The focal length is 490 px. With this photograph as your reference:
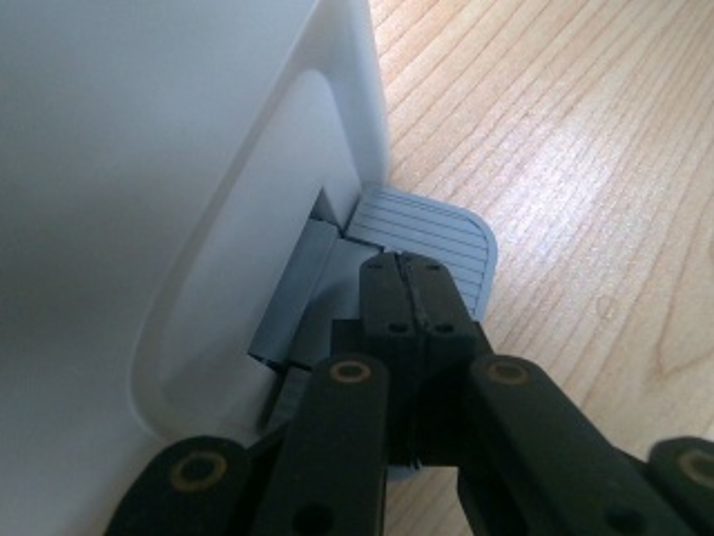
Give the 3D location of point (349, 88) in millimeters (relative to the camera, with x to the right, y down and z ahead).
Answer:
(-2, -36, 97)

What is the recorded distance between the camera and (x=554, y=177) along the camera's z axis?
13.4cm

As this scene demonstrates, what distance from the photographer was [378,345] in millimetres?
73

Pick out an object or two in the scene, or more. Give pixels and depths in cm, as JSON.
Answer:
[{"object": "grey ribbed pedal", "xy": [436, 228], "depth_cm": 11.1}]

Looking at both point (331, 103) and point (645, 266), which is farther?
point (645, 266)

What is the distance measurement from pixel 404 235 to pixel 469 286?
0.018m

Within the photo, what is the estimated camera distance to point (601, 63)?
0.146 m

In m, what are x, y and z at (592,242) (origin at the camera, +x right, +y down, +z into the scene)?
(0.060, -0.007, 0.125)

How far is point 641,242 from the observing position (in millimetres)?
122

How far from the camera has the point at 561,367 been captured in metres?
0.114

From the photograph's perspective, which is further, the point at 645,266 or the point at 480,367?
the point at 645,266

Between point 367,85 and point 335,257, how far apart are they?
3.7 cm

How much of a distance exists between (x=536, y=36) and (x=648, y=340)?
0.329 feet

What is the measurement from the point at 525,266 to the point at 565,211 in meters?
0.020

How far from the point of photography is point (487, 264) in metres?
0.112

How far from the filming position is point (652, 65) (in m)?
0.142

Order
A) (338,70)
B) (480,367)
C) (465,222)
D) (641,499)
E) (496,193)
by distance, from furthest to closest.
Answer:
(496,193), (465,222), (338,70), (480,367), (641,499)

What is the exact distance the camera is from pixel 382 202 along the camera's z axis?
0.375 ft
